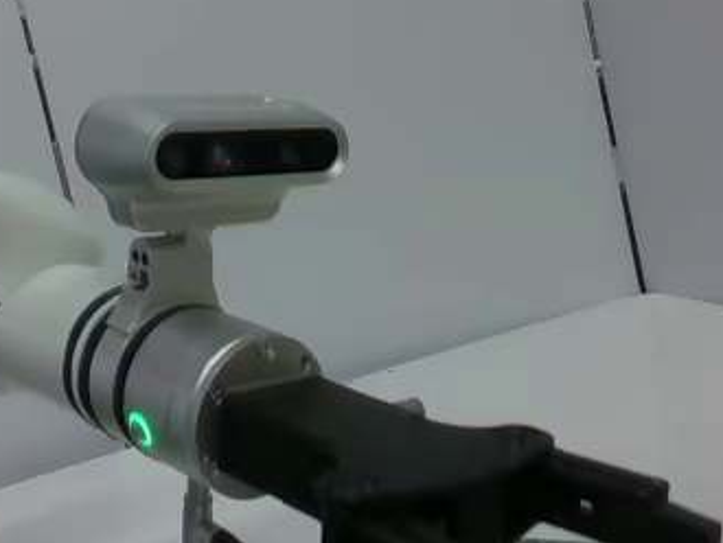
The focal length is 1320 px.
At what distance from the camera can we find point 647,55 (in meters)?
0.941

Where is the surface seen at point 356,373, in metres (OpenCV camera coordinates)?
(-0.004, 0.074, 0.965)

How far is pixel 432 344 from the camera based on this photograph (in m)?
0.981

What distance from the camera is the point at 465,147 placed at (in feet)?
3.182

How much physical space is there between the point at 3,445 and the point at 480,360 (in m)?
0.332

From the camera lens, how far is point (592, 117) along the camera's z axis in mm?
1001

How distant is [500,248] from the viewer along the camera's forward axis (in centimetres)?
98.9

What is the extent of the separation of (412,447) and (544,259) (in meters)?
0.616

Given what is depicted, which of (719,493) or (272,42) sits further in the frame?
(272,42)

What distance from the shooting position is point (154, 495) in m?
0.797

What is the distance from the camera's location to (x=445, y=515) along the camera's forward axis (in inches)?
14.98

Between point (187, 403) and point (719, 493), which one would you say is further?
point (719, 493)

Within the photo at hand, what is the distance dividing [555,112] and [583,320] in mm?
155

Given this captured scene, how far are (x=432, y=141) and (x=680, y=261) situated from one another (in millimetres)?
200

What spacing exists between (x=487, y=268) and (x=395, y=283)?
0.073 metres

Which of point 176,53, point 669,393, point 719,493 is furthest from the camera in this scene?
point 176,53

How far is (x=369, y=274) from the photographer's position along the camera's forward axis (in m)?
0.957

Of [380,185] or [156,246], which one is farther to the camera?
[380,185]

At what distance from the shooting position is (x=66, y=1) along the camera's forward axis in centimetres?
86.1

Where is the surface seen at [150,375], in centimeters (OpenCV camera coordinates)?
(-7.5, 3.7, 46.8)

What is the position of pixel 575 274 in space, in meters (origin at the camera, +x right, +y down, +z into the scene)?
(0.161, 0.002, 1.012)

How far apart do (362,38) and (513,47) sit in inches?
4.64

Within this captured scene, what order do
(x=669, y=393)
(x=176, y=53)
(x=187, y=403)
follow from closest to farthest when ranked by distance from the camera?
1. (x=187, y=403)
2. (x=669, y=393)
3. (x=176, y=53)
